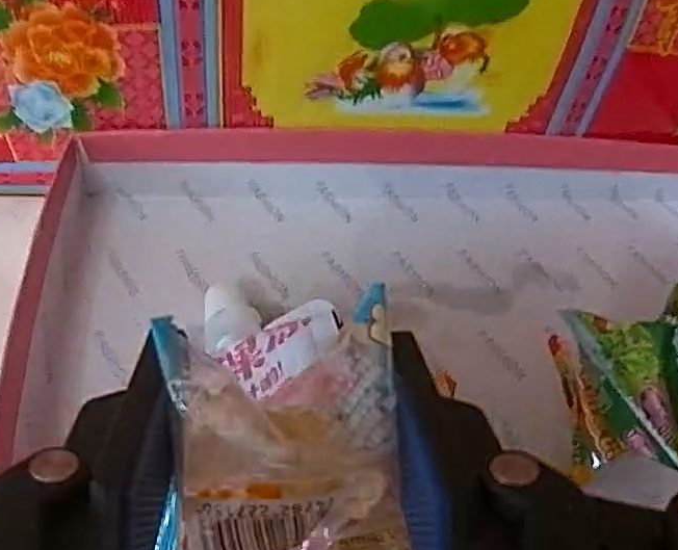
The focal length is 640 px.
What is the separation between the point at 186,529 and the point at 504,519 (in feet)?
0.189

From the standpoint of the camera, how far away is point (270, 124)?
0.744ft

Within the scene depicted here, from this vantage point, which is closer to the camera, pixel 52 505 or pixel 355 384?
pixel 52 505

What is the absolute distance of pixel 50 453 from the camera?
3.06 inches

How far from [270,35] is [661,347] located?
0.501 ft

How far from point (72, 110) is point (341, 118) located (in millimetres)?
99

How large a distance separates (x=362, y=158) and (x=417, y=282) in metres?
0.051

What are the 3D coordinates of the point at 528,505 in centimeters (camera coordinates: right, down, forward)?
(2.4, 3.0, 7.5)

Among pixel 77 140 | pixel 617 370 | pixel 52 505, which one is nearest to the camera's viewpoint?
pixel 52 505

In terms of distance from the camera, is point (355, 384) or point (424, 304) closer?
point (355, 384)

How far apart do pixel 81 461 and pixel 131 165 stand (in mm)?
171

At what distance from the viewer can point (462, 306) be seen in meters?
0.231

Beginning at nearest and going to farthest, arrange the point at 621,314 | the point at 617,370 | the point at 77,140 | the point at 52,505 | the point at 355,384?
the point at 52,505 < the point at 355,384 < the point at 617,370 < the point at 77,140 < the point at 621,314

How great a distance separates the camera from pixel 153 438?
9.1 cm

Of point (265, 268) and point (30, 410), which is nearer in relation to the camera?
point (30, 410)

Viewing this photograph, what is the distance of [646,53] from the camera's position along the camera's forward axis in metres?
0.214

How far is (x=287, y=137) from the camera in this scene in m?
0.230

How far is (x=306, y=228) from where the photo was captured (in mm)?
243

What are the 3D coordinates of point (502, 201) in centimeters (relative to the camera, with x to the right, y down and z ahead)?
(6.9, -3.0, 26.2)

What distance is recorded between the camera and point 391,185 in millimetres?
253

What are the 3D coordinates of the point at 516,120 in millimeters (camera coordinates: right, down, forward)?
(70, -59, 237)

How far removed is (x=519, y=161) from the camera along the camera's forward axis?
250mm
